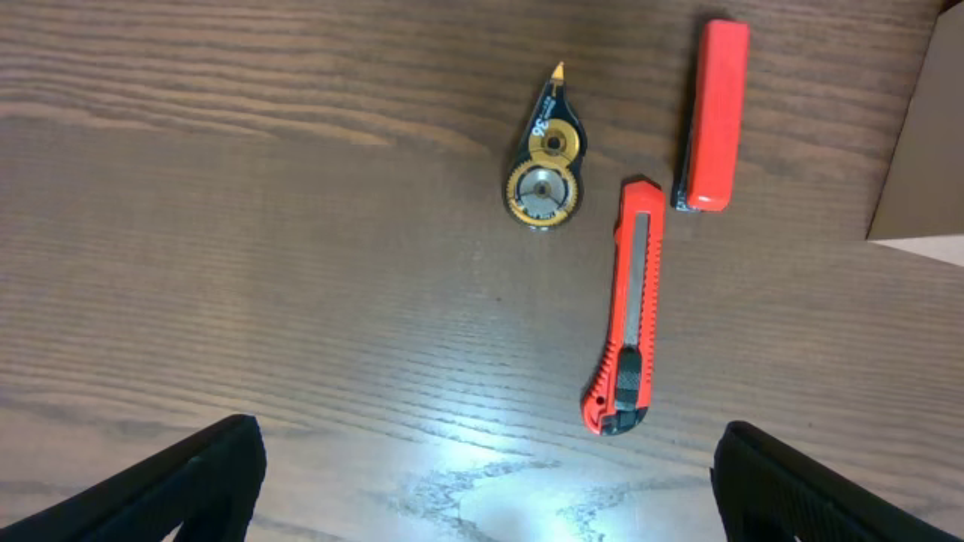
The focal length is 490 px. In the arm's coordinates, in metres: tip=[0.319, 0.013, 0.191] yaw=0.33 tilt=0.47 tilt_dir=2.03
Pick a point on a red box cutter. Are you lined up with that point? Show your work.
Red box cutter: pixel (621, 389)
Spot straight below the gripper: (505, 330)
Gap right in the image ≈ 0.068 m
Gap up in the image ≈ -0.031 m
Image right, in the arm's axes = (cos(yaw), sin(yaw)) = (cos(0.33), sin(0.33)) = (0.946, 0.324)
Image up, in the arm's axes = (-sin(yaw), cos(yaw)) = (-0.324, 0.946)
Move = gap right · image right + gap up · image up = 0.068 · (0.946, 0.324) + (-0.031) · (-0.324, 0.946) = (0.074, -0.007) m
New position = tip + move = (0.319, 0.013) + (0.074, -0.007) = (0.393, 0.006) m
Length of the move = √(0.074² + (-0.007)²) = 0.074 m
Lined up (within 0.02 m)? 0.074 ≥ 0.02, so no
